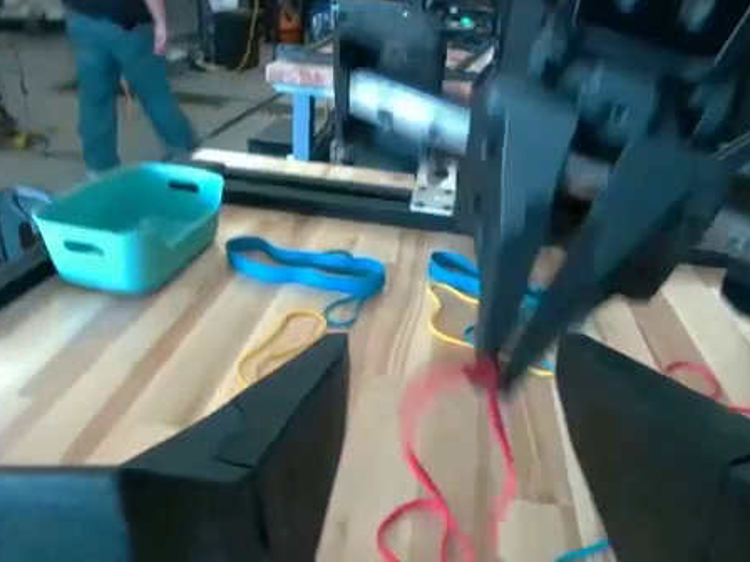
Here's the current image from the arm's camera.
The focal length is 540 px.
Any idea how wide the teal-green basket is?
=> 159 mm
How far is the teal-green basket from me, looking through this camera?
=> 539 mm
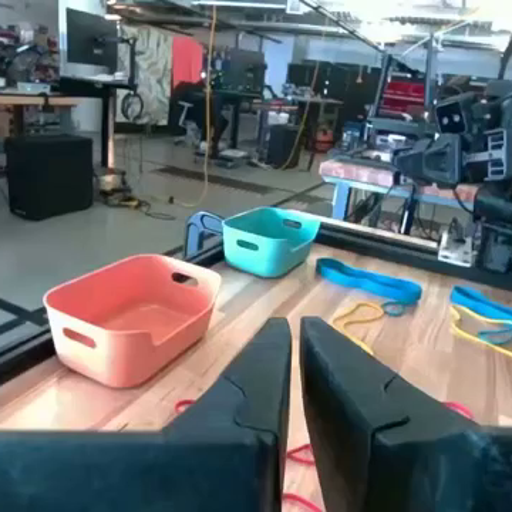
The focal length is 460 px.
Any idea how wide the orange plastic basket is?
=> 158 mm
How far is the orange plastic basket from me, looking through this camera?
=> 475 mm
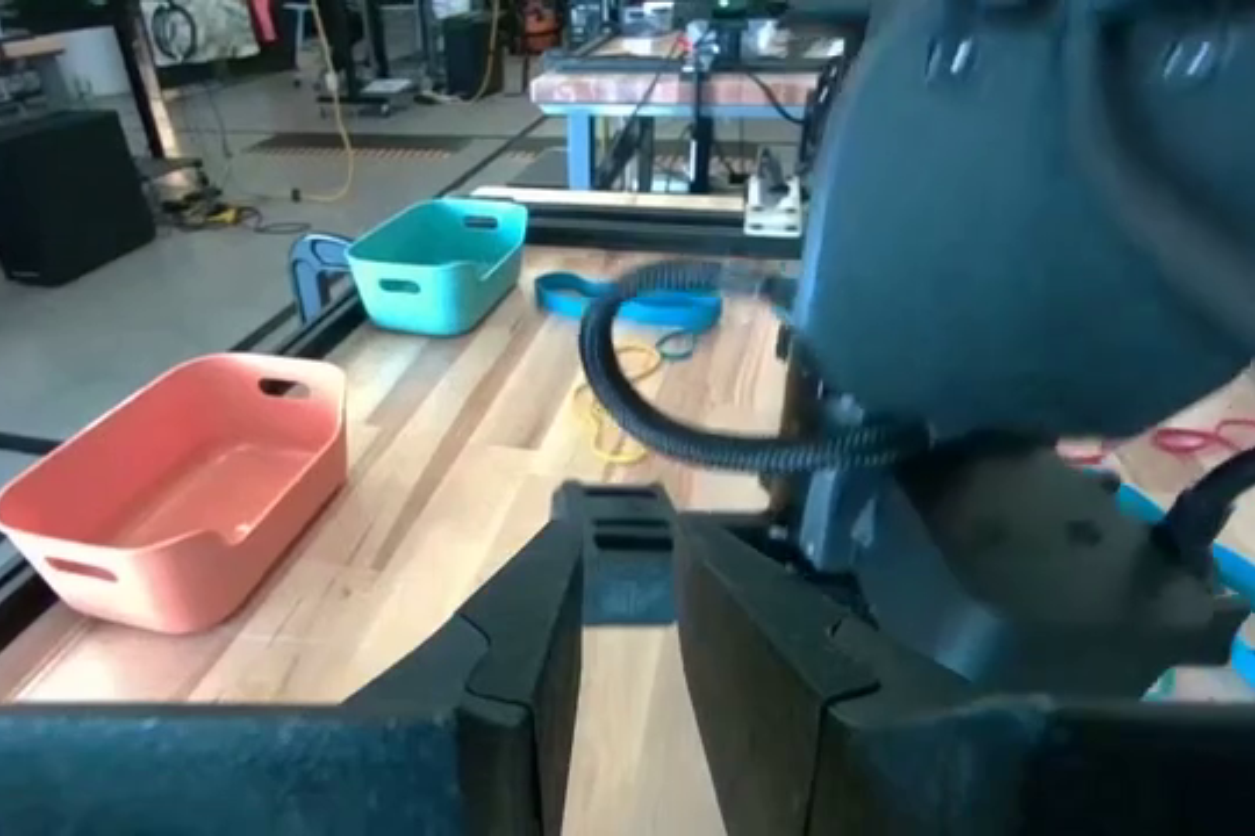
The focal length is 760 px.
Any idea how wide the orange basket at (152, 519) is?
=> 156 mm
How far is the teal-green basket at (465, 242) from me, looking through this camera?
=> 658 mm
